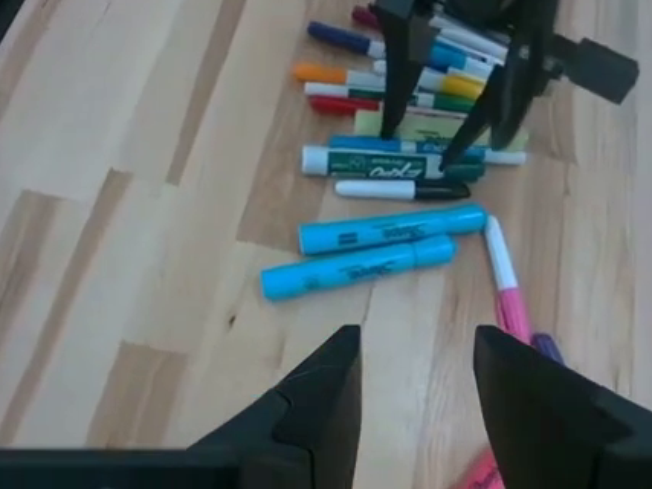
- Of pixel 393,457 and pixel 344,127, which is a longer way from the camera?
- Of the two, pixel 393,457 and pixel 344,127, the farther is pixel 344,127.
- What distance separates the pink-capped white marker at 506,277 from the camera, in mm?
- The camera is separated from the pink-capped white marker at 506,277 by 304 mm.
- Between the pink-capped white marker at 506,277 and pixel 87,340, how far is it, in mm?
- From pixel 87,340 to the pink-capped white marker at 506,277 it is 250 mm.
- please estimate depth for pixel 52,213
Report lengths in mm.
- From the lens, pixel 52,213 is about 313 mm away.
- What's the distance to pixel 133,63 from the camera position, in mm?
- The distance between the lens and pixel 133,63 is 350 mm.
- I'm wondering how far pixel 67,225 is from pixel 344,127. Report lengths in mm.
- The segment joining pixel 344,127 and pixel 67,225 has a length of 184 mm.
